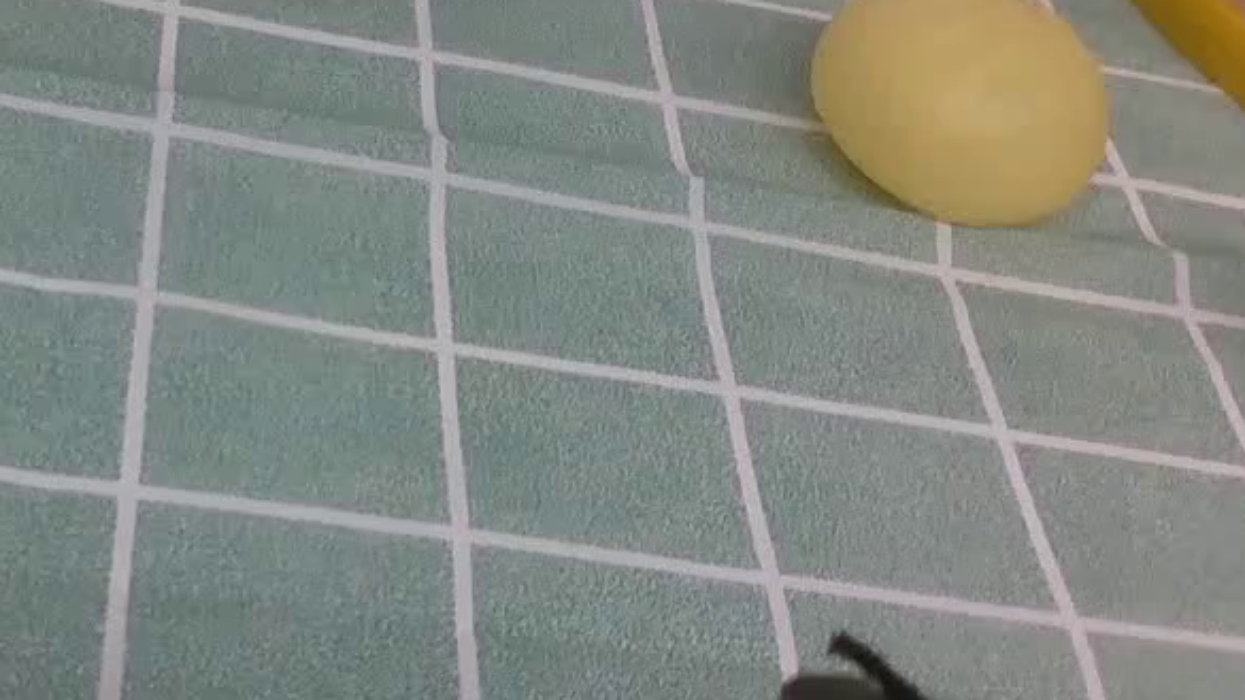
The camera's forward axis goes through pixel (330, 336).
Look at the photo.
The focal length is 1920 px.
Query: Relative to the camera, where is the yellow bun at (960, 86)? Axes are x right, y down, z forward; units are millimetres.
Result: (114, -46, 353)
